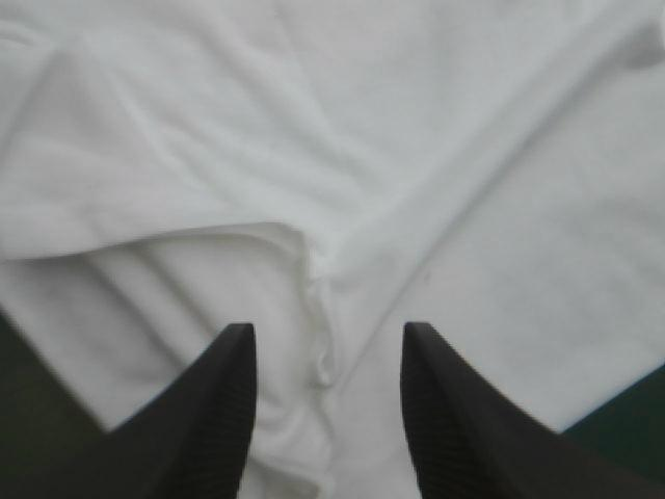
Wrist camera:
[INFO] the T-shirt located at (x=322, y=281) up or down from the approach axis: Down.
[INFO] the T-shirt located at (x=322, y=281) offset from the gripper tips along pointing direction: 11 centimeters.
